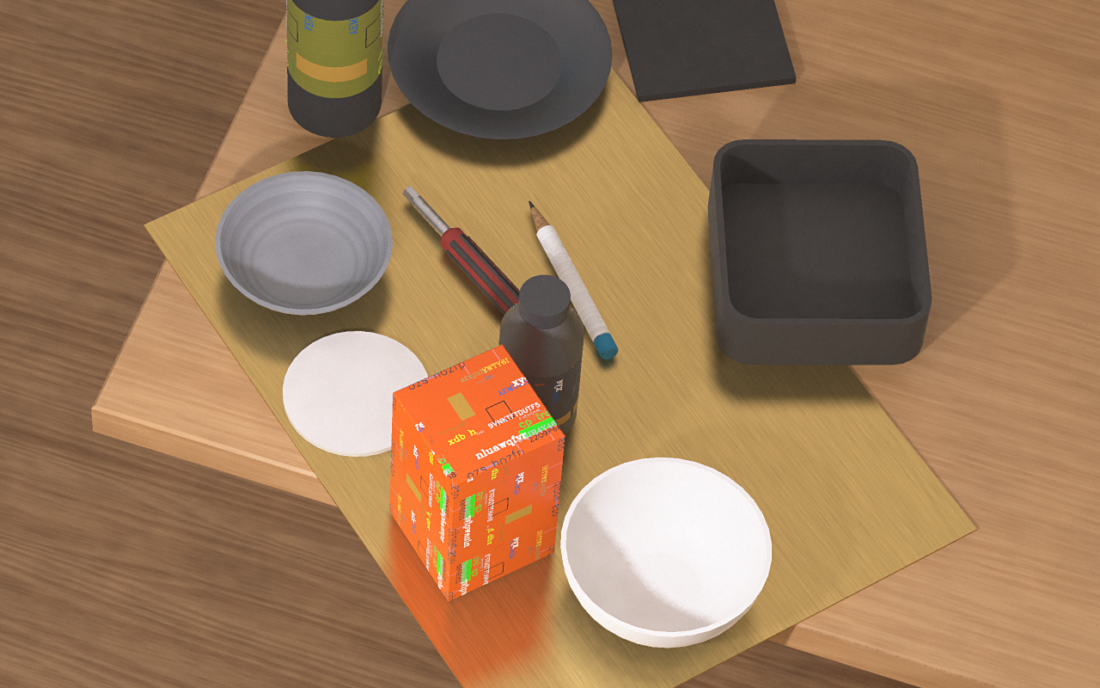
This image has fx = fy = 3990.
(1) How far does the camera sit from the tray at pixel (818, 252)? A rough figure will do.
Solution: about 2.5 metres
(2) How far does the camera sit from the plate at pixel (500, 63)? A rough figure will do.
Solution: about 2.6 metres
(3) How far does the camera sit from the marker at pixel (575, 286)? A rough figure will do.
Solution: about 2.5 metres
(4) How far does the camera sit from the bowl at pixel (665, 551)? A rough figure will do.
Solution: about 2.4 metres
(5) How far does the camera sit from the point at (344, 528)? A rough figure will do.
Solution: about 3.1 metres
(6) How far does the camera sit from the point at (418, 433)? A rough figure will do.
Solution: about 2.3 metres
(7) I need the actual distance from the point at (221, 227) to the point at (769, 25), not the on-screen one. A rough figure will do.
Solution: about 0.4 metres
